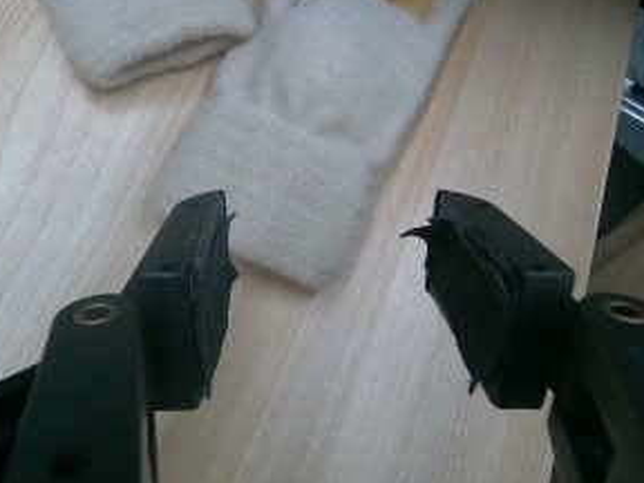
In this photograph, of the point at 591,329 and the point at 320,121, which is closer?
the point at 591,329

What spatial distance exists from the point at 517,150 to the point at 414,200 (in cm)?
6.1

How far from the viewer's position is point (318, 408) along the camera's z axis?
0.174 metres

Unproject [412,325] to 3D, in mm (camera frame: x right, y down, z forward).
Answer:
(35, 33, 192)

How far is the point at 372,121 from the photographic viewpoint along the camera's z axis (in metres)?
0.194

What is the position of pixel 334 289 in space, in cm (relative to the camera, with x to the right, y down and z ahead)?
(0.4, 1.9, 18.9)

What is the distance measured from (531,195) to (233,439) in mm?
165

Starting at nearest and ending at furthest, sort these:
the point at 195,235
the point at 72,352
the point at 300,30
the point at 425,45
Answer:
1. the point at 72,352
2. the point at 195,235
3. the point at 300,30
4. the point at 425,45

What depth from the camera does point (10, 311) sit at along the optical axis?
15.8 centimetres

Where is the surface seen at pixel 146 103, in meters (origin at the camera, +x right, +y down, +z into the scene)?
(-0.072, -0.056, 0.194)

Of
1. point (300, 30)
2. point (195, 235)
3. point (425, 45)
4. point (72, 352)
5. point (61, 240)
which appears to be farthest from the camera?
point (425, 45)

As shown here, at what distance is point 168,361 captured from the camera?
80 mm

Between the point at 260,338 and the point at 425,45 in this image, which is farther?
the point at 425,45

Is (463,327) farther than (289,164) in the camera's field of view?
No

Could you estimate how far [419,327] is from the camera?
0.632ft

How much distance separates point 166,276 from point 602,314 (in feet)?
0.218

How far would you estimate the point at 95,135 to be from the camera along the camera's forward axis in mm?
184

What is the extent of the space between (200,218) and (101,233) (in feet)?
0.311

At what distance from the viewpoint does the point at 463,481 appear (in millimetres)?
179

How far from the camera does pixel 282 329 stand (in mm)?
179

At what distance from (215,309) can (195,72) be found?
0.477ft

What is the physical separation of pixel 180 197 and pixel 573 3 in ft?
0.802

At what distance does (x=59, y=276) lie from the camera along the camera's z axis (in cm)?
16.5
